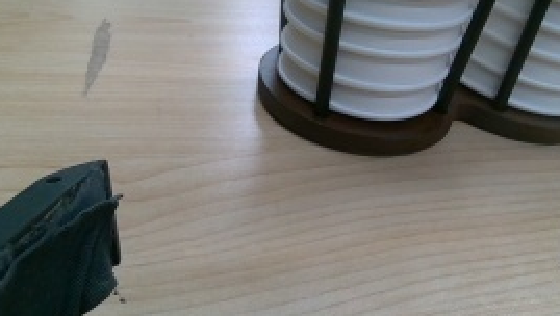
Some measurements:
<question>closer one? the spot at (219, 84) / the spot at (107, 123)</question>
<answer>the spot at (107, 123)</answer>
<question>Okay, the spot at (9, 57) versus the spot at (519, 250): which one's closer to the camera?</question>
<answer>the spot at (519, 250)</answer>
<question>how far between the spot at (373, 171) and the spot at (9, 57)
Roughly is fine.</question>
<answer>20 cm</answer>
